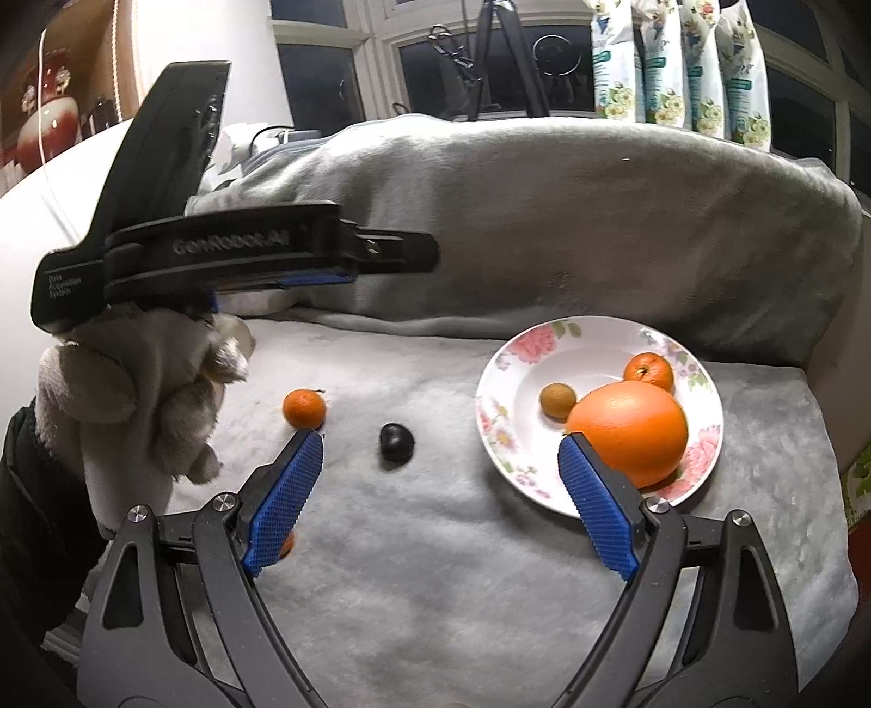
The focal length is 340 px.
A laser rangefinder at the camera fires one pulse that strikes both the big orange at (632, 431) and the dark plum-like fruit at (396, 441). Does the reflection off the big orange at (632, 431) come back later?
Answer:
no
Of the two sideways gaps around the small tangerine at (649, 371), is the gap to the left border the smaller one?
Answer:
no
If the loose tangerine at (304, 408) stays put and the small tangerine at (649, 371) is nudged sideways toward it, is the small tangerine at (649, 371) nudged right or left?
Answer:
left
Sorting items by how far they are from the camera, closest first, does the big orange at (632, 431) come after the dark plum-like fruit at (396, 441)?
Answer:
no
